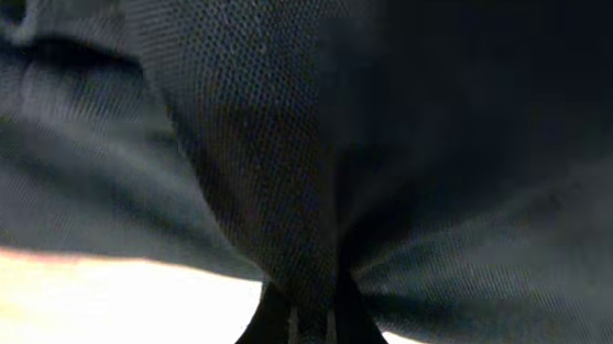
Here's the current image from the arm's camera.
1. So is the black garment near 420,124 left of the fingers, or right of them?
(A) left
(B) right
(B)
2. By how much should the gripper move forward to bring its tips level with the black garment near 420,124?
1.3 cm.
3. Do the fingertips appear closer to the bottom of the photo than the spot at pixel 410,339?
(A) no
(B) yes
(A)
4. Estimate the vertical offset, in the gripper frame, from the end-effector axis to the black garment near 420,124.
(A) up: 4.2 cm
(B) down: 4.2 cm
(A)
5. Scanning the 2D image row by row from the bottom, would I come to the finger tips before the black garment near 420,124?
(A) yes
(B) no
(A)
